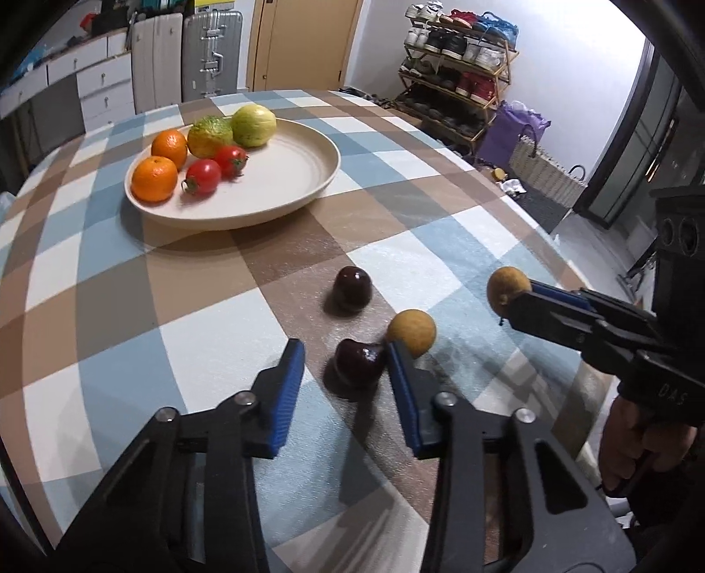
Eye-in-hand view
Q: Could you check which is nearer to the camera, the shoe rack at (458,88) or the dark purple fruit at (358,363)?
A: The dark purple fruit.
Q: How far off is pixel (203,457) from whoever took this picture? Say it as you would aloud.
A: Nine centimetres.
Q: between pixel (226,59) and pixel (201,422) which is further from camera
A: Pixel (226,59).
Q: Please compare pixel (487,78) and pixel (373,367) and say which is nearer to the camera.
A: Pixel (373,367).
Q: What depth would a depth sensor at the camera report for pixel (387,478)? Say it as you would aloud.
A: Ten centimetres.
